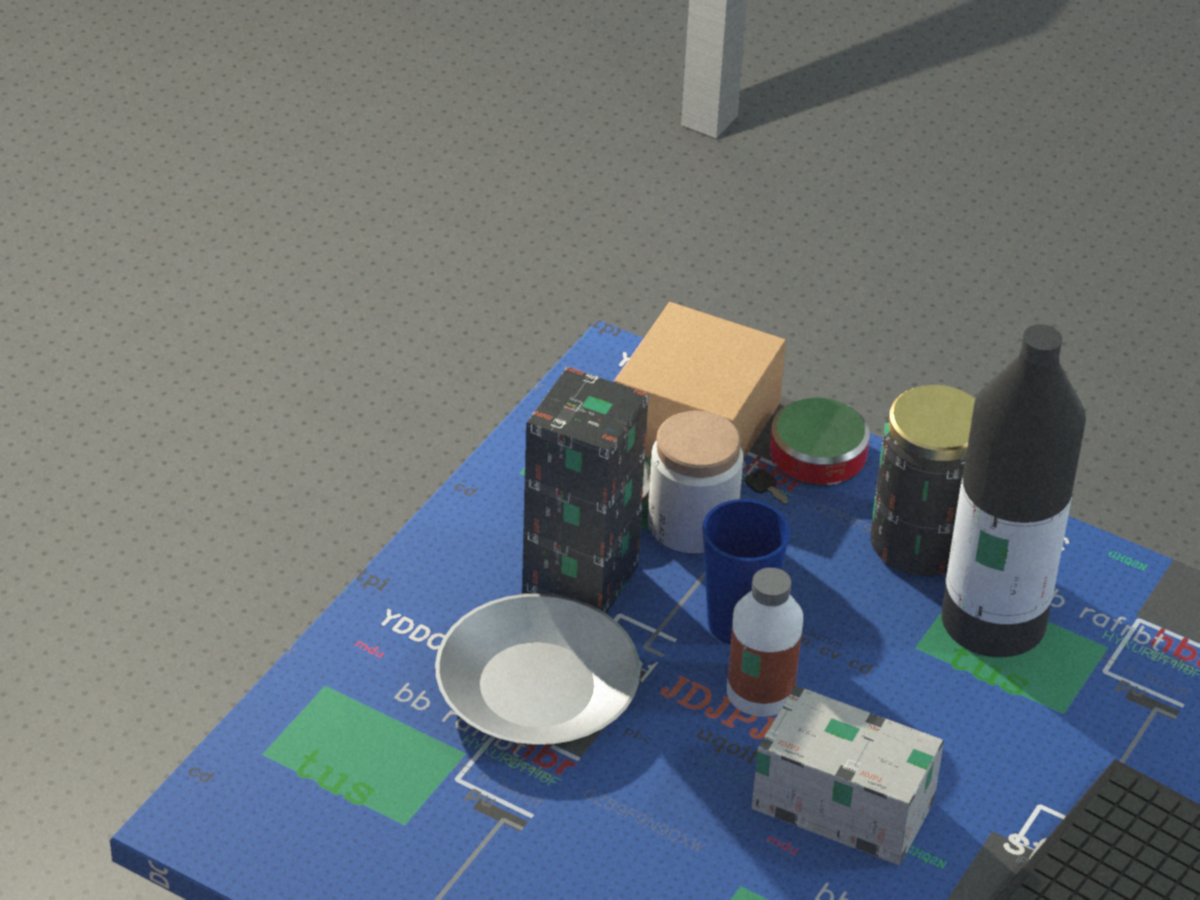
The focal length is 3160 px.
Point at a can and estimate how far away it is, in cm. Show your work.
Location: (819, 442)
Edge pixels: (770, 442), (868, 442)
Apparent span = 868 − 770 = 98 px
Physical span ≈ 8.5 cm
Distance from the camera = focal length × physical span / apparent span = 3160 × 8.5 / 98 = 274.1 cm
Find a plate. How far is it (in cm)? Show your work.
Location: (537, 668)
Edge pixels: (436, 669), (639, 669)
Apparent span = 639 − 436 = 203 px
Physical span ≈ 16.3 cm
Distance from the camera = focal length × physical span / apparent span = 3160 × 16.3 / 203 = 253.7 cm
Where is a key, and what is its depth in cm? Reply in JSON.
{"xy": [764, 484], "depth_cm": 273.1}
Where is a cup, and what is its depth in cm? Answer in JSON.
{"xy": [738, 555], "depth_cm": 259.6}
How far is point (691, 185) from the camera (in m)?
4.205
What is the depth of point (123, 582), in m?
3.632
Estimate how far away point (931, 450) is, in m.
2.560
